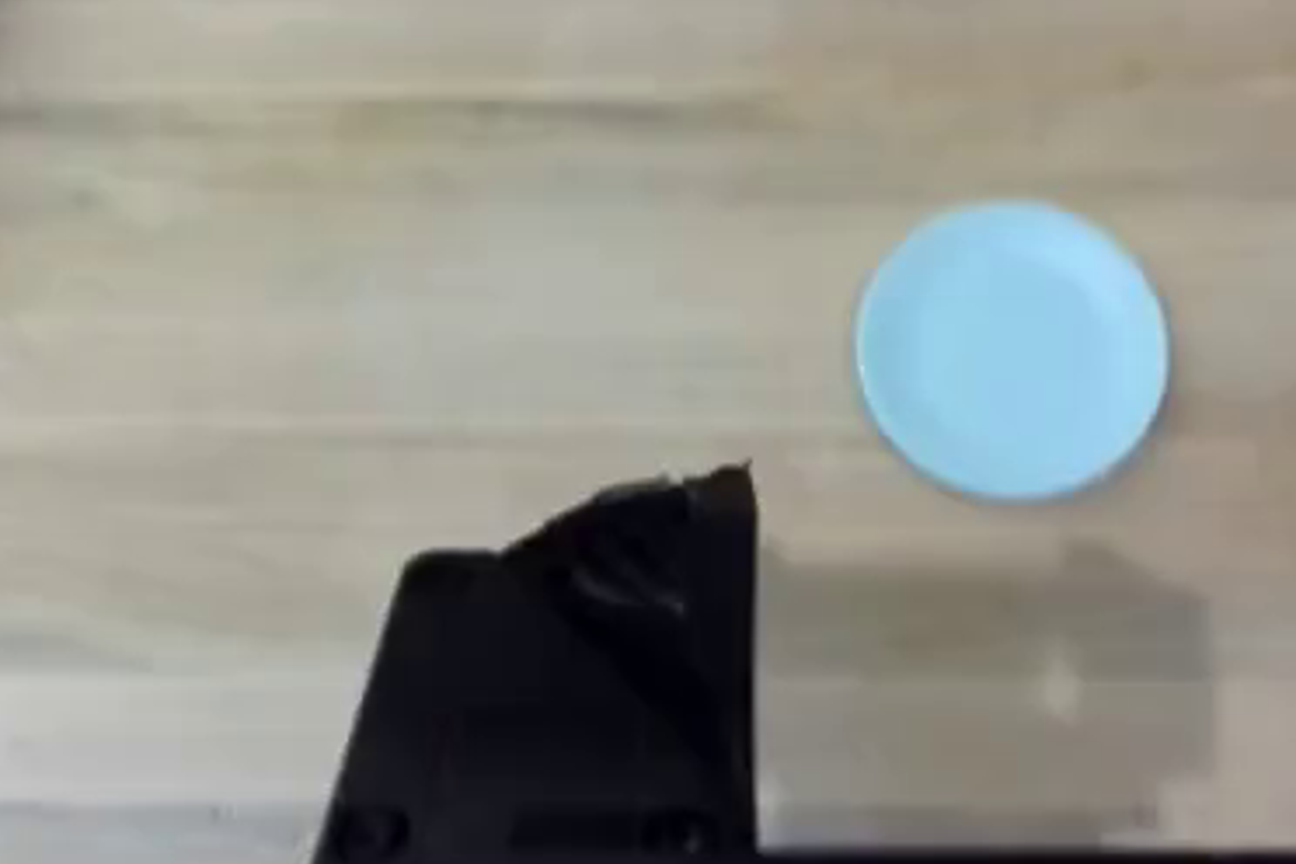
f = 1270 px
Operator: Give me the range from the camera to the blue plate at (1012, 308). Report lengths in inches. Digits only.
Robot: 18.8
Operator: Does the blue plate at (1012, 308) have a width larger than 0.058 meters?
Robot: yes
